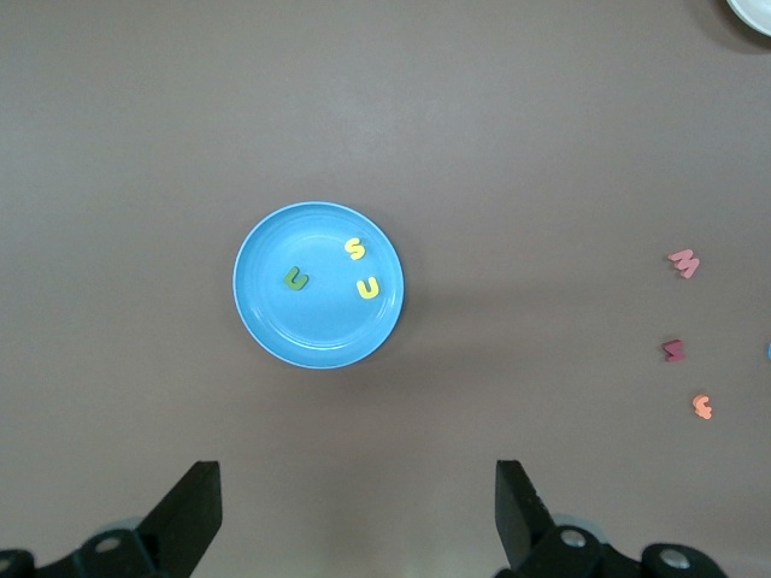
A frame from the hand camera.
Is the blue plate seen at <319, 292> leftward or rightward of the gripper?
Left.
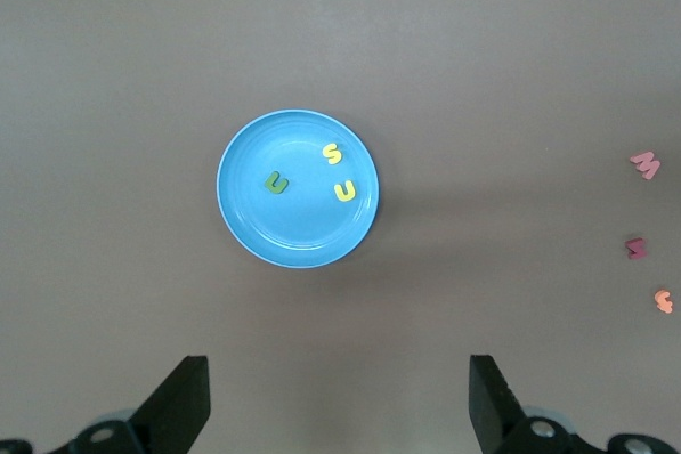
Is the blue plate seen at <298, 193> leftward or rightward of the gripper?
Left.
